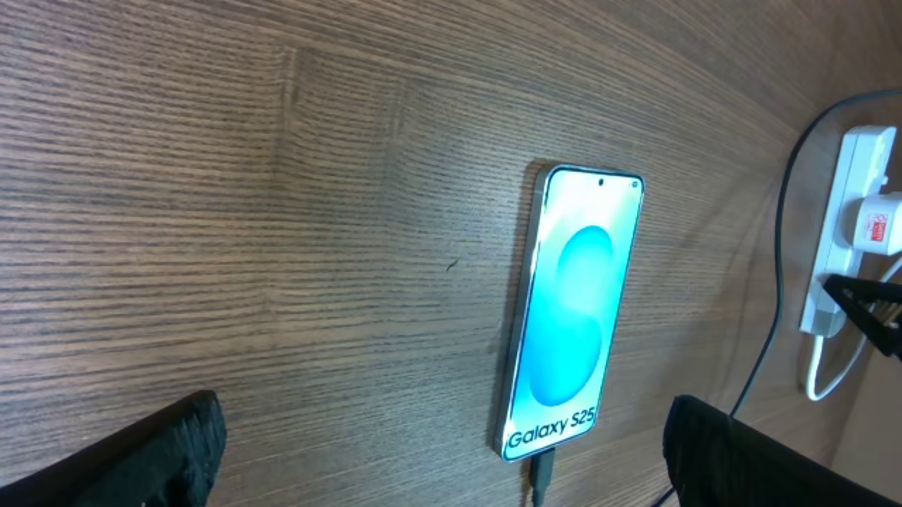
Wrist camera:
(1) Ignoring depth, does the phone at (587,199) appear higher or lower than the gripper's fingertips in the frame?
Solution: higher
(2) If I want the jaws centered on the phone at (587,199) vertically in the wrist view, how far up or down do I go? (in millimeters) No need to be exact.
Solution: 4 millimetres up
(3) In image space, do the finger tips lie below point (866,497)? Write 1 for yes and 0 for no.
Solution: 0
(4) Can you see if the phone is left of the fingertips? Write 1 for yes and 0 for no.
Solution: 0
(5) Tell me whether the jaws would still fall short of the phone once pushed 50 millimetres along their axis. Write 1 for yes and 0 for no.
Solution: 1
